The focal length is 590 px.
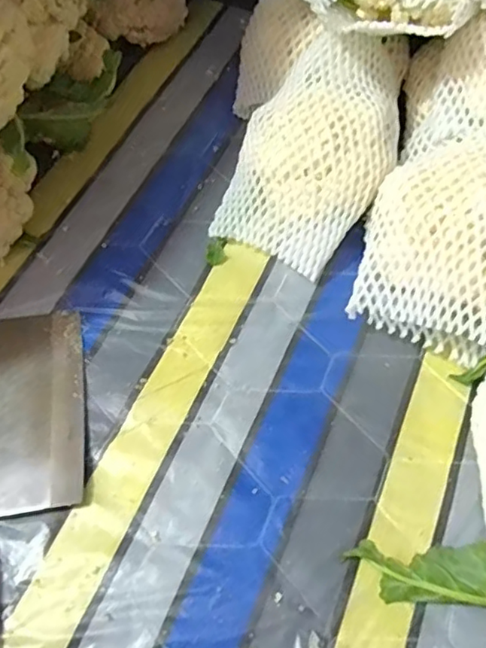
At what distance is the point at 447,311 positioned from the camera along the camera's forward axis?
0.512 meters

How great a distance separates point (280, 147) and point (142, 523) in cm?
36.9

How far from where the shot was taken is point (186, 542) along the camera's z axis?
478mm

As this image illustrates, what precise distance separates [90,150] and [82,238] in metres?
0.120

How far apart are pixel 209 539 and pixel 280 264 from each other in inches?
10.64

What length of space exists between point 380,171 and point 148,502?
1.231 ft

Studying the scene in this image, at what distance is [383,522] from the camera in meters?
0.495

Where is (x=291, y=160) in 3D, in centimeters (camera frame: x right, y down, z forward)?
(4.8, -16.3, 57.2)

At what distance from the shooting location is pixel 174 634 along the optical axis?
446 mm

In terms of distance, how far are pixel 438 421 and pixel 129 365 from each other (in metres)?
0.287

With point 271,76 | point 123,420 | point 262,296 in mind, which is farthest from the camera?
point 271,76

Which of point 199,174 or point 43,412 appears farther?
point 199,174

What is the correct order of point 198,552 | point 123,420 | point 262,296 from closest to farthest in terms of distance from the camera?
point 198,552
point 123,420
point 262,296

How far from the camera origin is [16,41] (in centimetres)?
46.6

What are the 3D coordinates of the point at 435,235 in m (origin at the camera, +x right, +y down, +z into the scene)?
(0.171, -0.079, 0.517)

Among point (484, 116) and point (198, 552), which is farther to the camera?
point (484, 116)

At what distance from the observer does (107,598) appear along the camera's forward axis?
45.6 cm

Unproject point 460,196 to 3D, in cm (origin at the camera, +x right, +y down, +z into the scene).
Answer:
(19.4, -11.4, 52.0)

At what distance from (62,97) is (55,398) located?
0.323 meters

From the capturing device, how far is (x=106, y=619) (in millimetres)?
449

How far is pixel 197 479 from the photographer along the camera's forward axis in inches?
19.68

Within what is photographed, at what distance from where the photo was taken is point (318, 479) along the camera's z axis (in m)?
0.506
